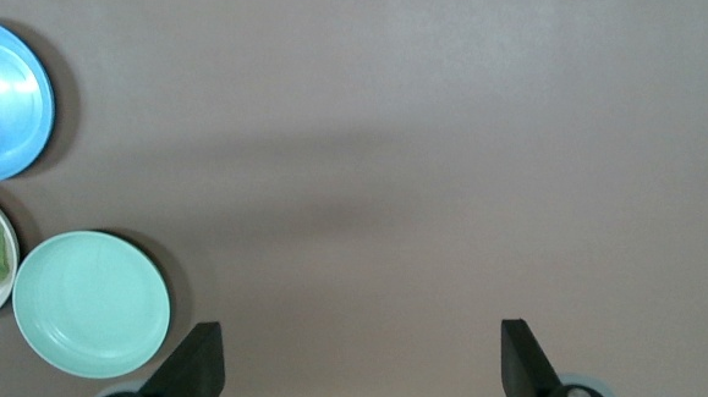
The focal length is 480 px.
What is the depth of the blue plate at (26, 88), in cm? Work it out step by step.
Actual size ≈ 14.6 cm
Edges: (26, 47), (26, 167)
Size in pixels = 167 − 47 = 120 px
Distance from the camera = focal length × actual size / size in pixels = 480 × 14.6 / 120 = 58.4 cm
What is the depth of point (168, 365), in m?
0.121
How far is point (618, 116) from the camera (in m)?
0.568
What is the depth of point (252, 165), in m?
0.588
